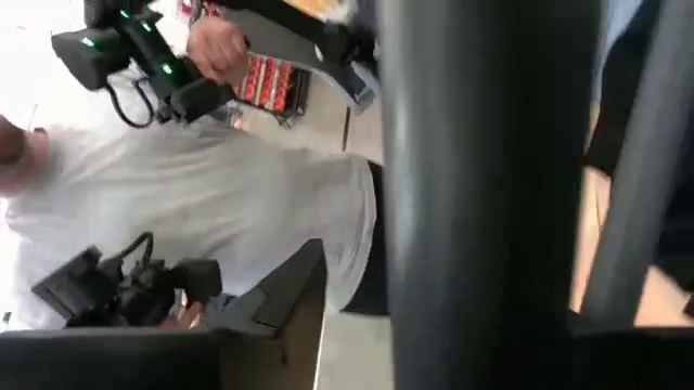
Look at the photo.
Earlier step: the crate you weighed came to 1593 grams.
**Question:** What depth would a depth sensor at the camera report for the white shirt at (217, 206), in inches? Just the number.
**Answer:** 22.2

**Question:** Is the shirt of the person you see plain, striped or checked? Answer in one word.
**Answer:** Plain

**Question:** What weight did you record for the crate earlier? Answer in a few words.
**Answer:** 1593 grams

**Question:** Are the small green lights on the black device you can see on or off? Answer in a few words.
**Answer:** They are on

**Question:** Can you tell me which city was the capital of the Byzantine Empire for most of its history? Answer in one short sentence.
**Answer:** Constantinople was its capital for most of its history.

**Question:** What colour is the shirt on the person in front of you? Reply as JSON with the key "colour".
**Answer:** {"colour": "white"}

